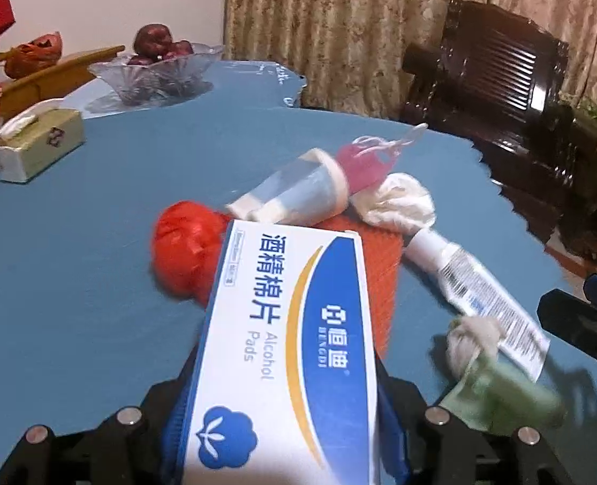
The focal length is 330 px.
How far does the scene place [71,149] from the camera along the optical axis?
1.180 ft

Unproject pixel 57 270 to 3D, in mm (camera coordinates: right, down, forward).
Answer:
(-183, 17, 202)

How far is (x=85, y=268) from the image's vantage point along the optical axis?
206 mm

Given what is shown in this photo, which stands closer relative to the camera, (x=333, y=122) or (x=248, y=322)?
(x=248, y=322)

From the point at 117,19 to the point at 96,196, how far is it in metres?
1.74

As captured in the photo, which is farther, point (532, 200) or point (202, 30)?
point (202, 30)

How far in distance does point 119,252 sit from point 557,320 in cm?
27.2

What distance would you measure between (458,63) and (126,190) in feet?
5.81

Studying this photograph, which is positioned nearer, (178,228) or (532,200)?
(178,228)

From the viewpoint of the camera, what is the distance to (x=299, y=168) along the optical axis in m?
0.22

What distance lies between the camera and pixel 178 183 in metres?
0.30

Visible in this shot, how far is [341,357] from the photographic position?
0.311 ft

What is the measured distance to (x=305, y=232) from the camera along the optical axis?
13.2cm

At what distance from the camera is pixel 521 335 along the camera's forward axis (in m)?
0.19

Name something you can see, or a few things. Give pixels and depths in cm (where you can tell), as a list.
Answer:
- red bag wad (180, 255): 18.1 cm
- clear cup (293, 190)

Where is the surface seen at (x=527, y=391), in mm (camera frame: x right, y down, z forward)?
(111, 67, 118)

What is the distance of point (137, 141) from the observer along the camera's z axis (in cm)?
37.8

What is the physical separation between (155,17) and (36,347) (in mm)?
2102
